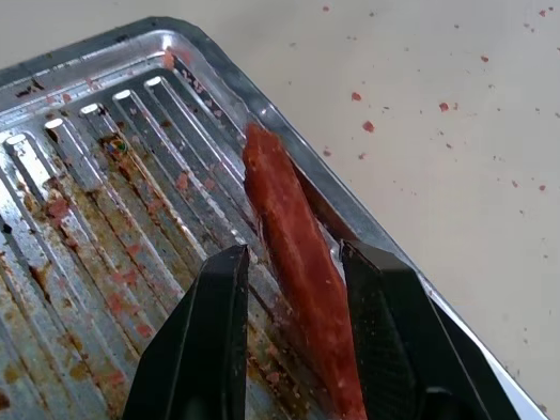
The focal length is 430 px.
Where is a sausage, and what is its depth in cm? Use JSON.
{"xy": [300, 271], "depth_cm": 12.0}
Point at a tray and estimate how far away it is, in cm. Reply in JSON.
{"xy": [71, 233], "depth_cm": 13.1}
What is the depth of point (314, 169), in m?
0.14
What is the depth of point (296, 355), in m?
0.12
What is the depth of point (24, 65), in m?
0.15
